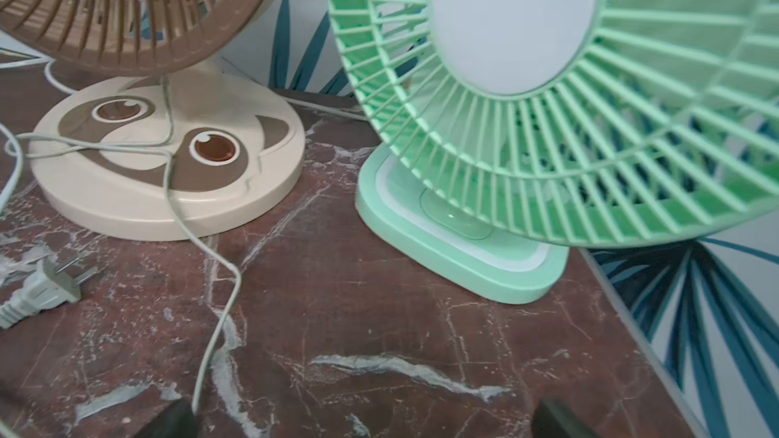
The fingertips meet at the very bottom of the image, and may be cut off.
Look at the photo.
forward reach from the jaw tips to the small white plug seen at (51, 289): 4.0 inches
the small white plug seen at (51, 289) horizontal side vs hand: left
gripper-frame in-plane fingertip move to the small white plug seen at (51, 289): left by 7.2 inches / down by 1.4 inches
